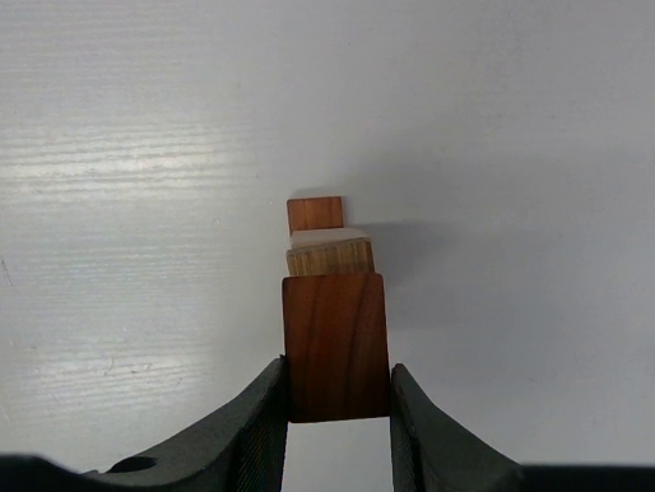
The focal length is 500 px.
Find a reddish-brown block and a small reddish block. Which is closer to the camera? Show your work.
Reddish-brown block: pixel (335, 346), depth ≈ 14.4 cm
Small reddish block: pixel (316, 212), depth ≈ 27.3 cm
Comparison: 14.4 < 27.3
Answer: reddish-brown block
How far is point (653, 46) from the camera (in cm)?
29.0
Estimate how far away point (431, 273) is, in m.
0.305
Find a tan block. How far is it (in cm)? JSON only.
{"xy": [329, 255], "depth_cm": 17.5}
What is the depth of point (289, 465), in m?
0.323
